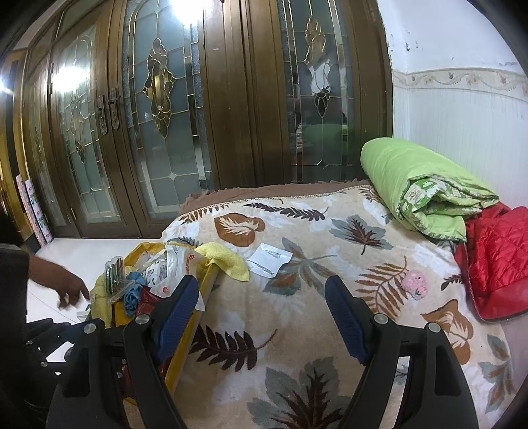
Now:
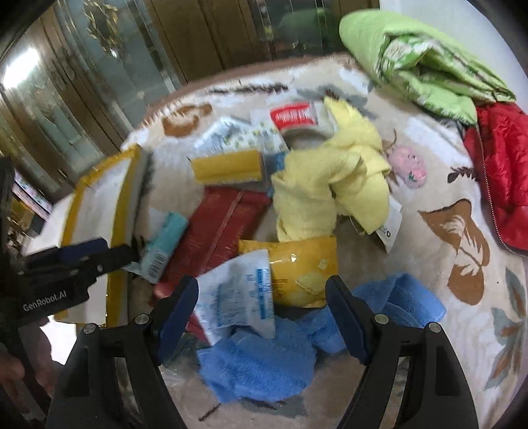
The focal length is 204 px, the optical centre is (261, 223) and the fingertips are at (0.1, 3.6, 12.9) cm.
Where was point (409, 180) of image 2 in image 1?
[415, 295]
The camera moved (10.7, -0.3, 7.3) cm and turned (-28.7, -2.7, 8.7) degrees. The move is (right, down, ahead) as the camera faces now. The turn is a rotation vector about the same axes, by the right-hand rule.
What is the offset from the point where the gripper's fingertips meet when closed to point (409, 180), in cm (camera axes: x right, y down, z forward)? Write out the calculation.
In image 1: (415, 295)
Lens distortion: too large to triangulate
Depth by eye ≈ 19.5 cm
Right of the camera ≈ 17.7 cm
Down from the camera ≈ -5.2 cm
Offset = (right, down, depth) - fingertips = (17.7, -5.2, 19.5) - (0.1, 3.6, 12.9) = (17.6, -8.8, 6.6) cm
Between the fingers? no
